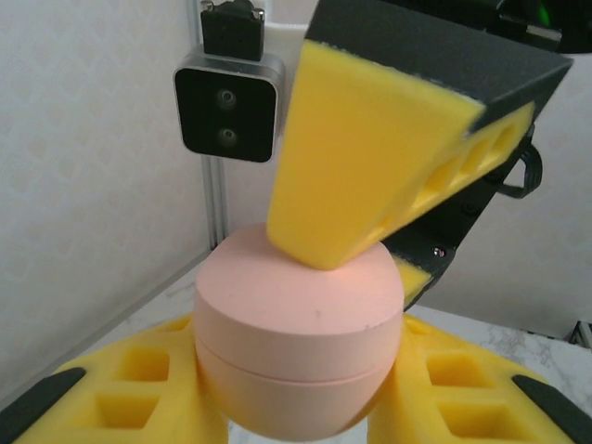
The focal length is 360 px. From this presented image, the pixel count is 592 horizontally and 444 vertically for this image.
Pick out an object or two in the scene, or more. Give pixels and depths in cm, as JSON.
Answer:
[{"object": "case", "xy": [298, 324], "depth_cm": 5.4}]

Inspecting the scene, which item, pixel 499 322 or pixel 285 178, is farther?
pixel 499 322

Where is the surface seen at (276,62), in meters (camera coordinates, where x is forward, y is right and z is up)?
(0.144, -0.008, 0.063)

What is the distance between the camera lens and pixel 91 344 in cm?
56.3

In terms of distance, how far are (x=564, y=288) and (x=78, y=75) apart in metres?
0.821

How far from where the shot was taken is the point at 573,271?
59.1cm

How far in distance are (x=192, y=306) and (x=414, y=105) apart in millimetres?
645

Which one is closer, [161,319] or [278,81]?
[278,81]

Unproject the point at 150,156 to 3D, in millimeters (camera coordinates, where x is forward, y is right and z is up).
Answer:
(636, -257, 116)

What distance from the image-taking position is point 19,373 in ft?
1.623

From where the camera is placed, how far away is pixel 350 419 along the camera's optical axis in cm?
6.2

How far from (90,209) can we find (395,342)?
1.922 feet

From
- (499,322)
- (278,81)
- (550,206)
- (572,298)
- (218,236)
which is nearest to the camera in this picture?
(278,81)

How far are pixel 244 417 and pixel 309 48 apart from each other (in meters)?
0.059

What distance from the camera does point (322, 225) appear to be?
0.207 feet

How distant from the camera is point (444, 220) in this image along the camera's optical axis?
140mm

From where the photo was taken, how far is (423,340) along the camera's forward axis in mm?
70

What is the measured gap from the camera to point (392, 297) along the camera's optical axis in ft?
0.207
